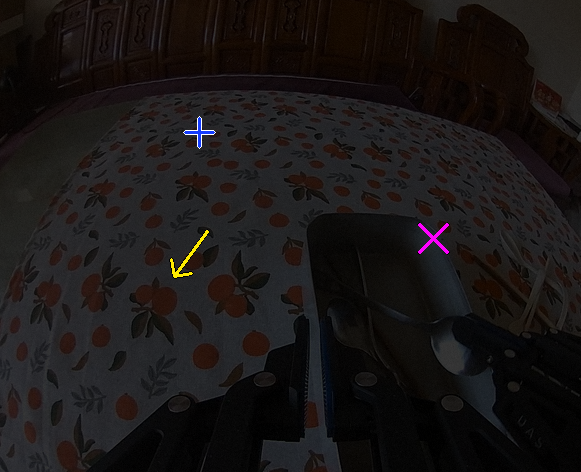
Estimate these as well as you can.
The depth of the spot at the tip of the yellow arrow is 24 centimetres.
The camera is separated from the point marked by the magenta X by 22 centimetres.
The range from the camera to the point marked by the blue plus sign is 42 centimetres.
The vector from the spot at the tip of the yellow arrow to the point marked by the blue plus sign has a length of 28 centimetres.
